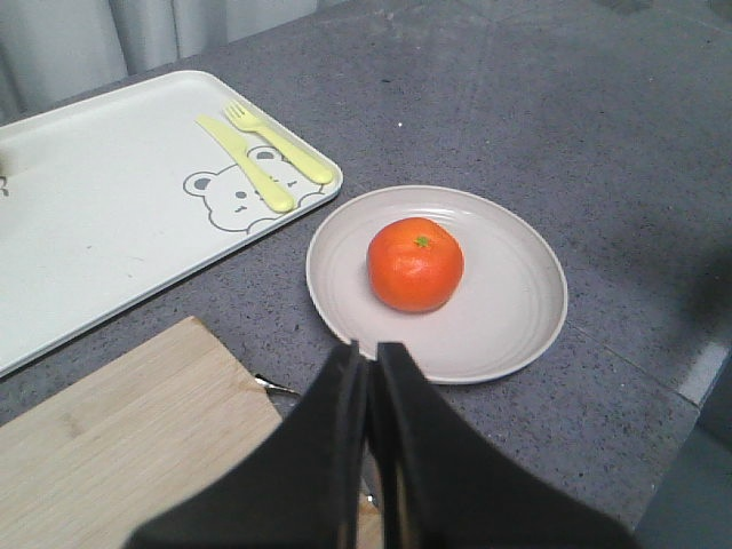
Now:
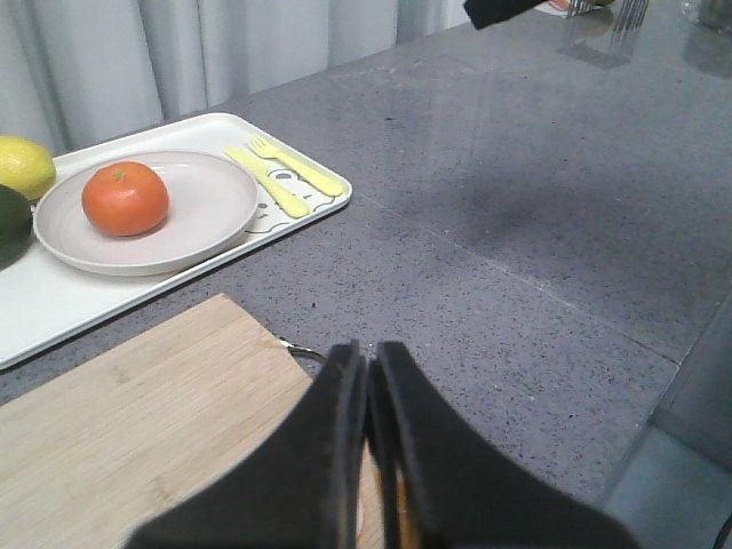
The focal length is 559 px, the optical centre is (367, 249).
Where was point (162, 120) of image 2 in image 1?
[127, 76]
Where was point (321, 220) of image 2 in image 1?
[308, 215]
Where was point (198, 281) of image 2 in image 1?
[165, 294]
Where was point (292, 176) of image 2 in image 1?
[275, 156]
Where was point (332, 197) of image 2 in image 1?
[320, 185]
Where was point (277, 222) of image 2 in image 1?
[257, 217]
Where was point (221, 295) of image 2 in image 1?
[190, 319]
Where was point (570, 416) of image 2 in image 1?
[580, 475]
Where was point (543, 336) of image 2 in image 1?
[553, 371]
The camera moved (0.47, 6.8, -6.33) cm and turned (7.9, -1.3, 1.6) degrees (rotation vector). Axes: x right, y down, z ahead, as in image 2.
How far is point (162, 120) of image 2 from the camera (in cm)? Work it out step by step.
In image 1: (127, 76)
Lens distortion: small
Without the rotation = (127, 76) rotated by (-7.9, 1.3, -1.6) degrees = (146, 165)
Disparity in y = 165 - 120 = 45 px
Pixels from centre = 165 - 249 = -84 px
Depth = (focal length · move down - pixels from centre · move ahead) / disparity = (559 · 6.8 - (-84) · (-6.33)) / 45 = (3801.2 - 531.72) / 45 = 3269.48 / 45 = 72.7 cm
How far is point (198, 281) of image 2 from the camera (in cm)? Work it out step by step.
In image 1: (165, 294)
Lens distortion: small
Without the rotation = (165, 294) rotated by (-7.9, 1.3, -1.6) degrees = (177, 378)
Disparity in y = 378 - 281 = 97 px
Pixels from centre = 378 - 249 = 129 px
Depth = (focal length · move down - pixels from centre · move ahead) / disparity = (559 · 6.8 - 129 · (-6.33)) / 97 = (3801.2 - (-816.57)) / 97 = 4617.77 / 97 = 47.6 cm
